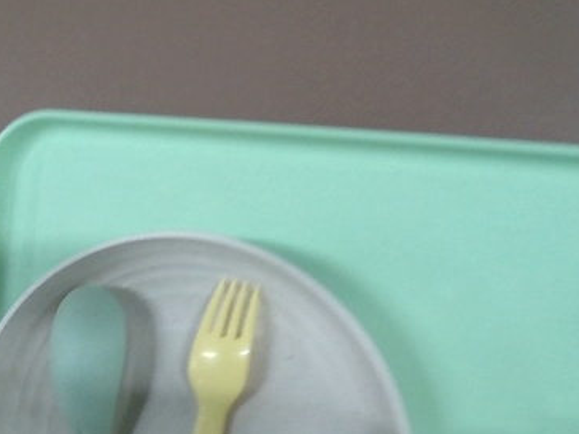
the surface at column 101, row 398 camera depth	25.1 cm
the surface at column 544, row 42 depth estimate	26.4 cm
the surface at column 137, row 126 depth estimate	28.3 cm
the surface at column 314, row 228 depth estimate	27.0 cm
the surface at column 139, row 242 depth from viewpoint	25.5 cm
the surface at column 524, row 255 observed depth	25.5 cm
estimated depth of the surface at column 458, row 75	26.9 cm
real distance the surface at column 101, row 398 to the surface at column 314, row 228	11.6 cm
